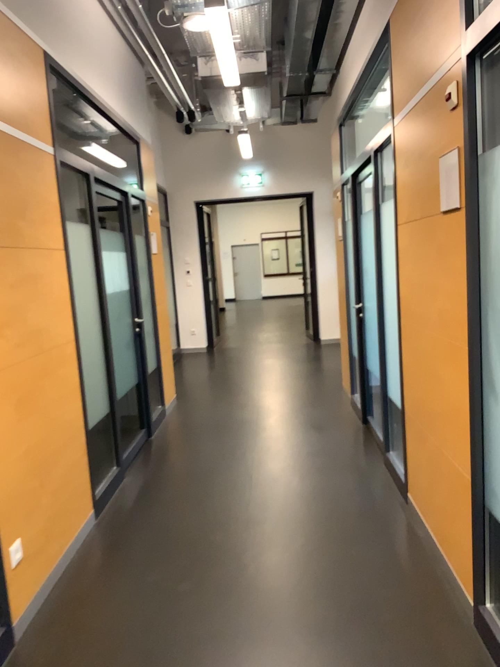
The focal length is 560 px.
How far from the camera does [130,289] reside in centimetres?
461

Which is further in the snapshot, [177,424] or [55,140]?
[177,424]

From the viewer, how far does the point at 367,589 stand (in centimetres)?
242

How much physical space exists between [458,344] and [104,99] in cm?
309

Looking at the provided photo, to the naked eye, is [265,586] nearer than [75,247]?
Yes

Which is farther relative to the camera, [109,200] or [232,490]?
[109,200]

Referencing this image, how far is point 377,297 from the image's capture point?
143 inches

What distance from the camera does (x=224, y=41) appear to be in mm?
3889

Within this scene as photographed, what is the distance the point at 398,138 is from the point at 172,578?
7.69 ft

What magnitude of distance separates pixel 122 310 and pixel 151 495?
1.56m

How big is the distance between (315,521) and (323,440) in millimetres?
1354

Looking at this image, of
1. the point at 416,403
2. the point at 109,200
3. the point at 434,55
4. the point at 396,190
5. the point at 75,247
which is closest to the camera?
the point at 434,55

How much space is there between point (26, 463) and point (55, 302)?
0.84m

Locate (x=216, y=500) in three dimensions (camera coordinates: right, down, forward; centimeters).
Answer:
(-21, 103, 341)

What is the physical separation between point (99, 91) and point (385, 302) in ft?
7.93

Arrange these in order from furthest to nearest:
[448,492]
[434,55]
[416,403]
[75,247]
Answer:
[75,247] > [416,403] > [448,492] > [434,55]

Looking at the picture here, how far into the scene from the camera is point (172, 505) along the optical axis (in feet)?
11.1

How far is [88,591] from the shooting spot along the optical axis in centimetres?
255

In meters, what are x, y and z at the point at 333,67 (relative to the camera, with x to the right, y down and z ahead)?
(0.67, -2.15, 4.57)

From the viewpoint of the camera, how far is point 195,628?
2.24 metres

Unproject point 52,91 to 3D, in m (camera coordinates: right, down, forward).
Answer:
(-1.07, -1.29, 3.02)

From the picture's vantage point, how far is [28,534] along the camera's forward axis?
2420mm

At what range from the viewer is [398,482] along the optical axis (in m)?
3.48
